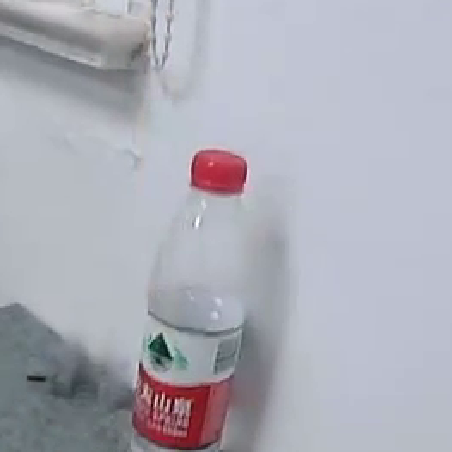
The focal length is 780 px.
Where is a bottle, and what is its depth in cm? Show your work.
Position in the image: (196, 287)
Edge pixels: (149, 312), (242, 325)
Size in pixels = sqrt((242 - 149)^2 + (325 - 312)^2) = 94 px
Real size: about 5.8 cm
Distance = focal length * real size / size in pixels = 780 * 5.8 / 94 = 48.1 cm
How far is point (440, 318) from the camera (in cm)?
41.9
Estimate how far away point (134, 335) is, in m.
0.597
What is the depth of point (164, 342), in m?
0.471
